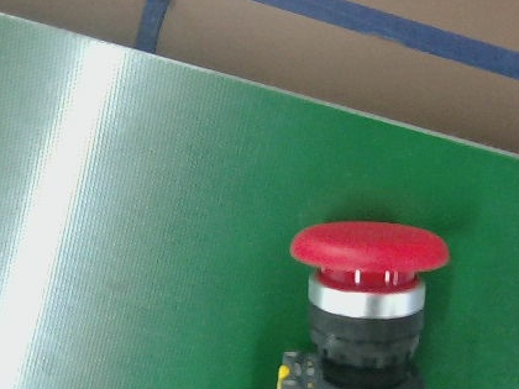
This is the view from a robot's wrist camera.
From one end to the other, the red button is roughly 4cm.
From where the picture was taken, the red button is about 14cm away.
